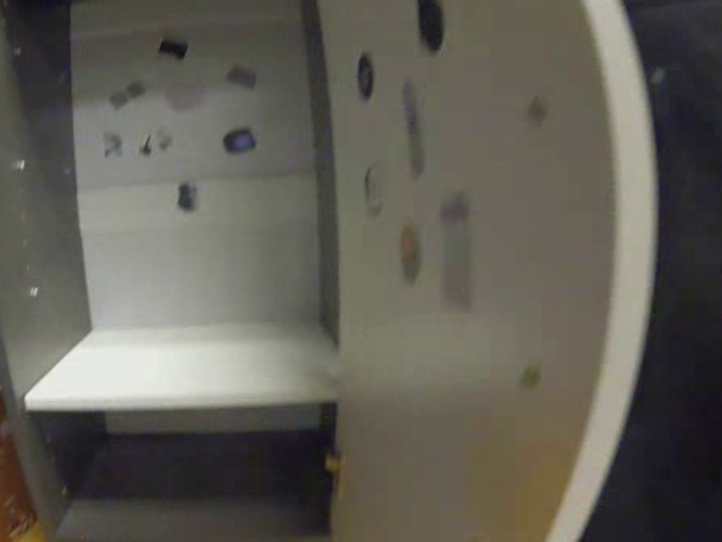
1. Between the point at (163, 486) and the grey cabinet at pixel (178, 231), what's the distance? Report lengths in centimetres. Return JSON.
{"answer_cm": 41.4}
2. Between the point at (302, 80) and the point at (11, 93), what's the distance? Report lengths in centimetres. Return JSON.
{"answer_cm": 41.0}
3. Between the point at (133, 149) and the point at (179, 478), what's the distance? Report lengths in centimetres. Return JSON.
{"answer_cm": 54.3}
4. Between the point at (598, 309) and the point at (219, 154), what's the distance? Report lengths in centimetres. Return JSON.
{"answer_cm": 66.8}
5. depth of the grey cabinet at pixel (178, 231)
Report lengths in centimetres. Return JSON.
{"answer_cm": 72.3}
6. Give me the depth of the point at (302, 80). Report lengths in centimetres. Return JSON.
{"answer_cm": 73.4}
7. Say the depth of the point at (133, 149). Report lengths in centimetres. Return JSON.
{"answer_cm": 69.6}
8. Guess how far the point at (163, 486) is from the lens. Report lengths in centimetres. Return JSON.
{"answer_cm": 58.5}
